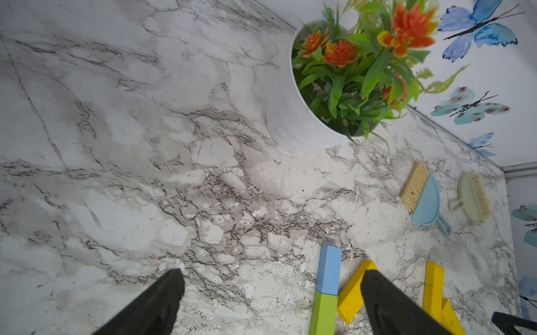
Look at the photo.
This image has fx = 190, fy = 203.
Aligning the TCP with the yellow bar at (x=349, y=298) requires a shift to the right.
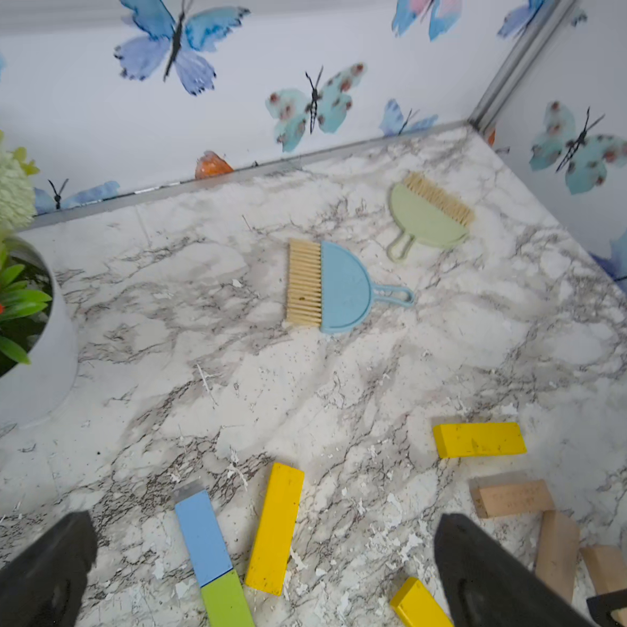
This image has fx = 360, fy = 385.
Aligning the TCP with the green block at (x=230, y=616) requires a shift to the left.
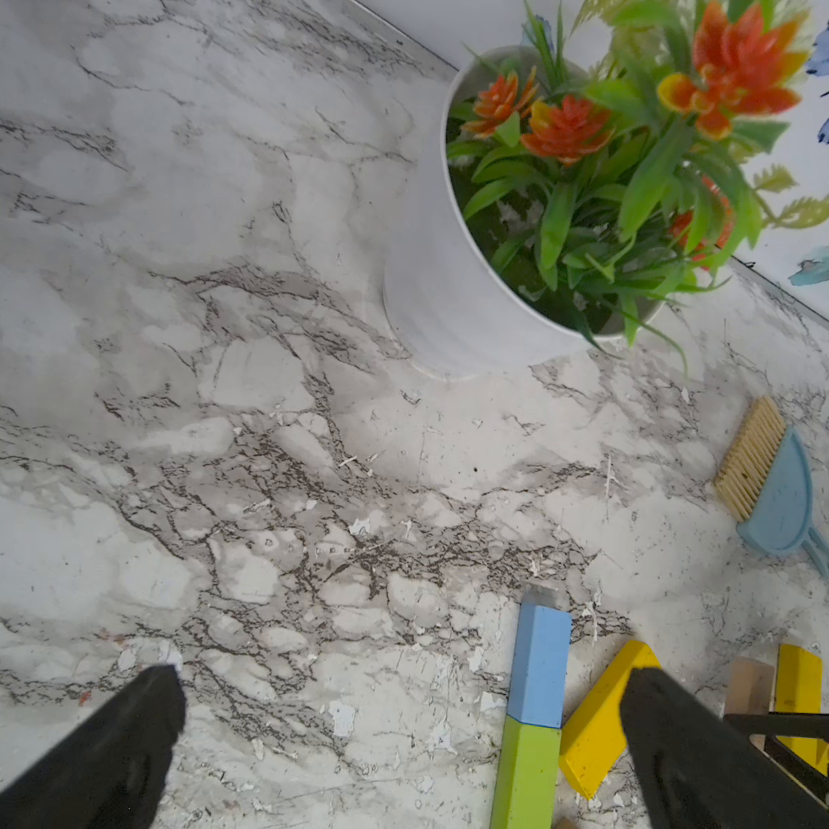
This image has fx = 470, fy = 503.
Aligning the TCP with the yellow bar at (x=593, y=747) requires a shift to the right.
